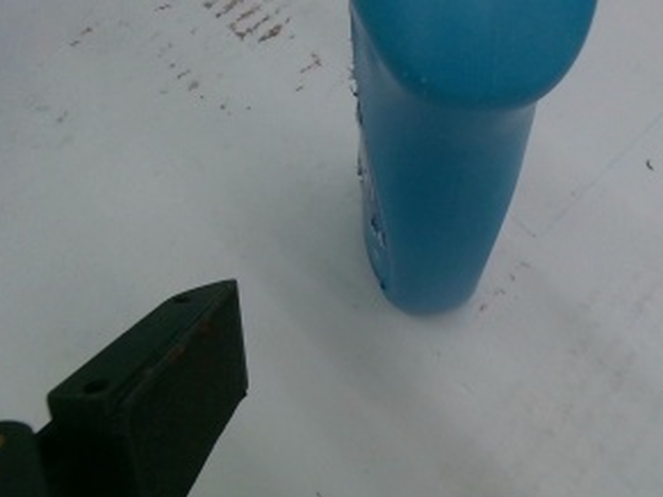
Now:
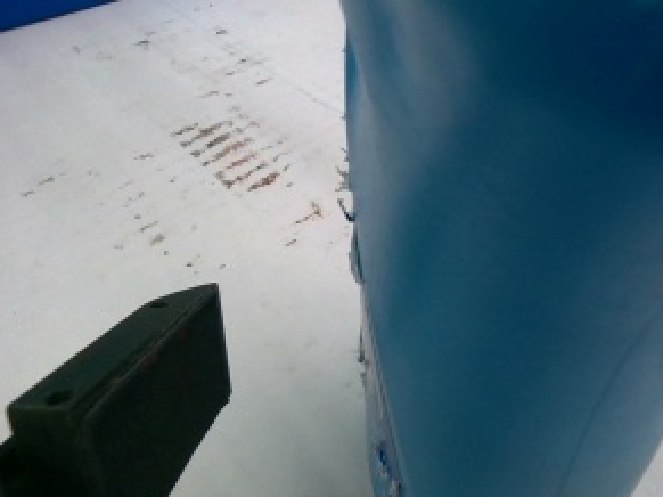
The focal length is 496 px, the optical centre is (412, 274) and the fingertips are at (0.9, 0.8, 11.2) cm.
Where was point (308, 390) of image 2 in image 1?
[322, 197]
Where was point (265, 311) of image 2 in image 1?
[284, 142]
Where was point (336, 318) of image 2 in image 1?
[338, 147]
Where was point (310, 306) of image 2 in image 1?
[319, 139]
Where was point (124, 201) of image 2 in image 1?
[157, 51]
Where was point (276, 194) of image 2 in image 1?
[283, 46]
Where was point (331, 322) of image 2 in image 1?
[335, 150]
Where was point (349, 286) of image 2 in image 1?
[347, 123]
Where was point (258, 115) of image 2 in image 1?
out of view
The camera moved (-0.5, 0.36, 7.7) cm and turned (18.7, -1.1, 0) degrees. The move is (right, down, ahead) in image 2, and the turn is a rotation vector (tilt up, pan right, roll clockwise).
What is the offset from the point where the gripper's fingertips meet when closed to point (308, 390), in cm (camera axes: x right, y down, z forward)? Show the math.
Same point in image 1: (322, 197)
Lens distortion: small
Corrected for the turn = (322, 197) rotated by (-18.7, 1.1, 0) degrees = (332, 360)
Shift in y = 360 - 390 = -30 px
Pixels from centre = 360 - 274 = 86 px
Depth = (focal length · move down - pixels from centre · move ahead) / shift = (496 · 0.36 - 86 · 7.7) / (-30) = (178.56 - 662.2) / (-30) = -483.64 / (-30) = 16.1 cm
Right of the camera = (x - centre x) · depth / focal length = (308 - 412) · 16.1 / 496 = -3.4 cm
Down from the camera = (y - centre y) · depth / focal length = (390 - 274) · 16.1 / 496 = 3.8 cm
From the fingertips = (right, down, depth) - fingertips = (-3.4, 3.8, 16.1) - (0.9, 0.8, 11.2) = (-4.3, 3.0, 4.9) cm
If I closed now, would that point be between the fingertips? no
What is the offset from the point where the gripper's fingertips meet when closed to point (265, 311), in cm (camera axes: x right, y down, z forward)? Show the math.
Same point in image 1: (284, 142)
Lens distortion: small
Corrected for the turn = (284, 142) rotated by (-18.7, 1.1, 0) degrees = (298, 307)
Shift in x = 298 - 265 = 33 px
Pixels from centre = 298 - 412 = -114 px
Depth = (focal length · move right - pixels from centre · move ahead) / shift = (496 · (-0.5) - (-114) · 7.7) / 33 = (-248 - (-877.8)) / 33 = 629.8 / 33 = 19.1 cm
Right of the camera = (x - centre x) · depth / focal length = (265 - 412) · 19.1 / 496 = -5.7 cm
Down from the camera = (y - centre y) · depth / focal length = (311 - 274) · 19.1 / 496 = 1.4 cm
From the fingertips = (right, down, depth) - fingertips = (-5.7, 1.4, 19.1) - (0.9, 0.8, 11.2) = (-6.6, 0.6, 7.9) cm
If I closed now, would that point be between the fingertips? no
